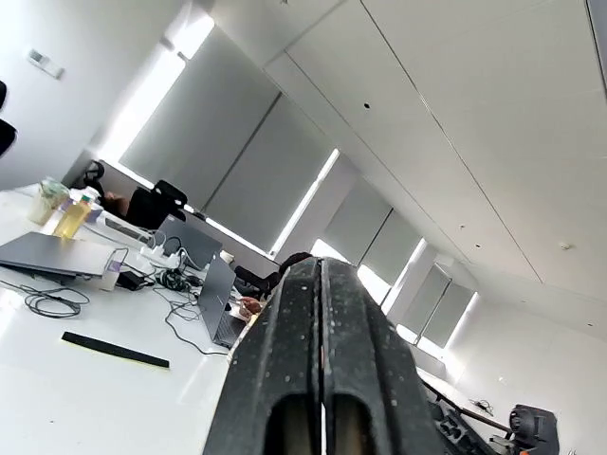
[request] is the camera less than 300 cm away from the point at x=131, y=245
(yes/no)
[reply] Yes
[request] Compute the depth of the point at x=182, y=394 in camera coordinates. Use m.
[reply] 0.607 m, roughly.
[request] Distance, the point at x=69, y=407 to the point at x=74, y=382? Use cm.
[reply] 5.9 cm or so.
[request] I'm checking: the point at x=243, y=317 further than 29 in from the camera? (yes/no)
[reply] Yes
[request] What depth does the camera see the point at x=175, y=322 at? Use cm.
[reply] Close to 89.8 cm.
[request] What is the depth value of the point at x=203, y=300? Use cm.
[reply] It's 108.1 cm away.
